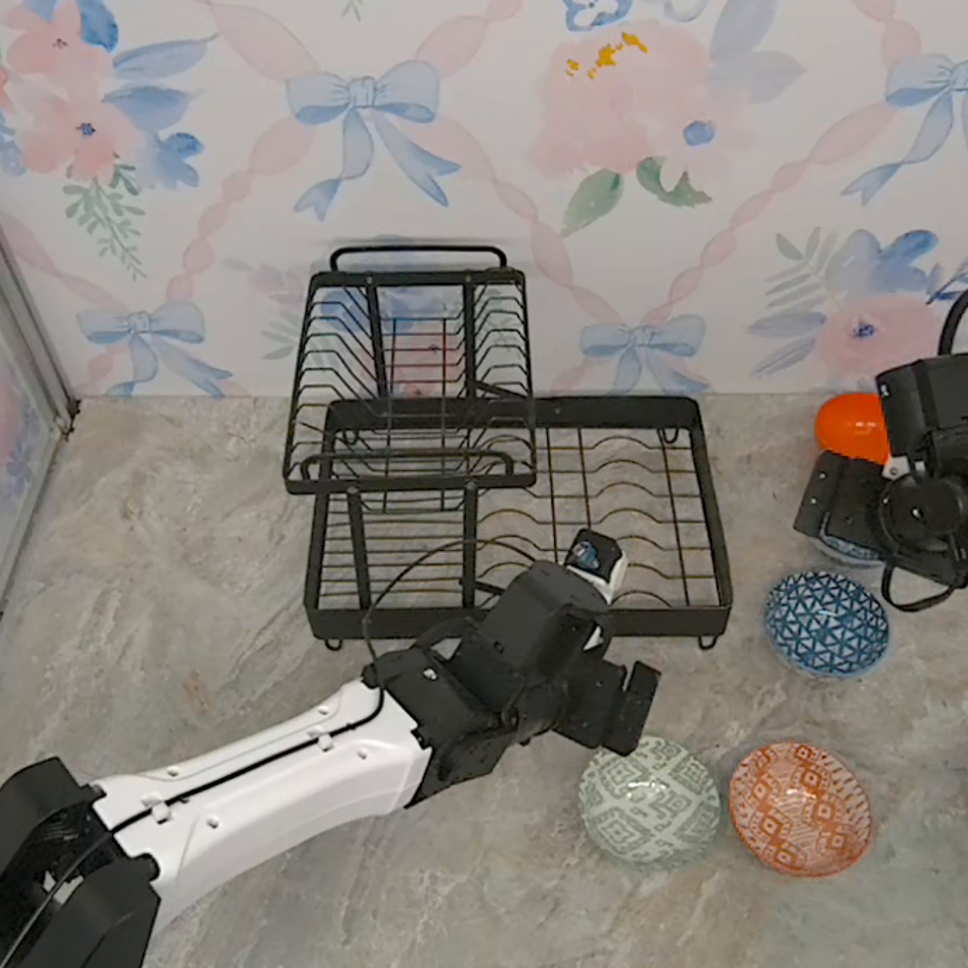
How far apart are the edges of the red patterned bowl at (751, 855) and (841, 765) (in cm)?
10.8
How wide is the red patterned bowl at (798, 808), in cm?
12.1
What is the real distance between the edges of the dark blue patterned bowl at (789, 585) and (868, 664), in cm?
10.4
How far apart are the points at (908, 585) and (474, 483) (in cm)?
50.6
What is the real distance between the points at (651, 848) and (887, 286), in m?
0.658
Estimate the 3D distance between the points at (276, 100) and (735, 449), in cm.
60.7
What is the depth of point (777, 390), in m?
1.230
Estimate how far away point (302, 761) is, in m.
0.532
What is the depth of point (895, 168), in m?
1.028
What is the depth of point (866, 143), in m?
1.012
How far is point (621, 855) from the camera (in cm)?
87.9
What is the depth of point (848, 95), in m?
0.972
